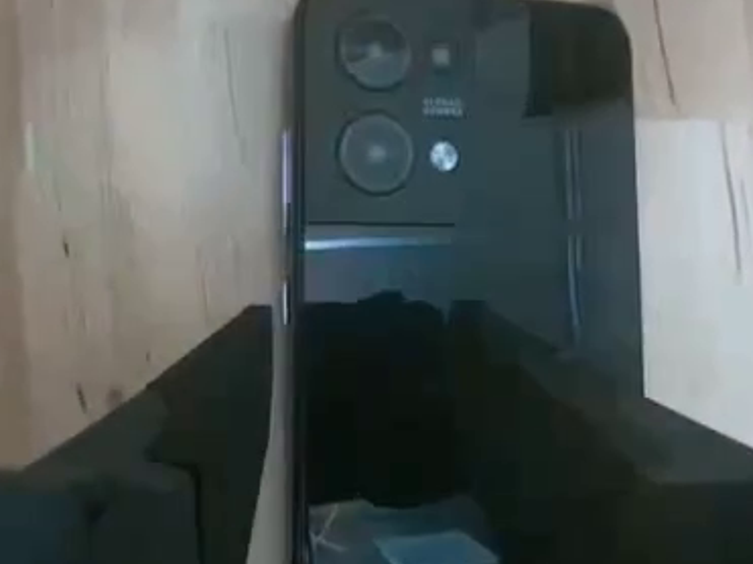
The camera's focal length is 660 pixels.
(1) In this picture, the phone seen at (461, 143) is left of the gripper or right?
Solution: Right
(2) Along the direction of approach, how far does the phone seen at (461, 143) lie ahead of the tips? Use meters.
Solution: 0.03 meters
